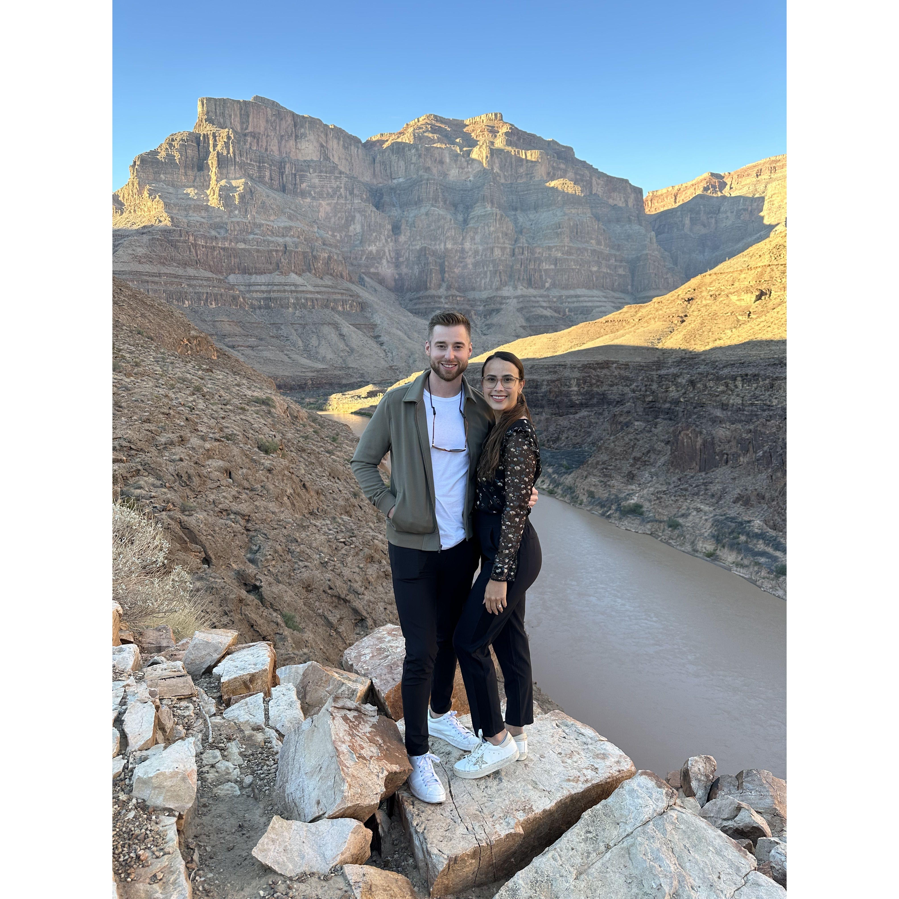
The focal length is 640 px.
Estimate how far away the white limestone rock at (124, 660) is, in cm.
347.3
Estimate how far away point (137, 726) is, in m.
2.699
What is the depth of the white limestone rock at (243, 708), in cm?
338.9
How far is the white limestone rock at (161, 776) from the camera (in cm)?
234.2
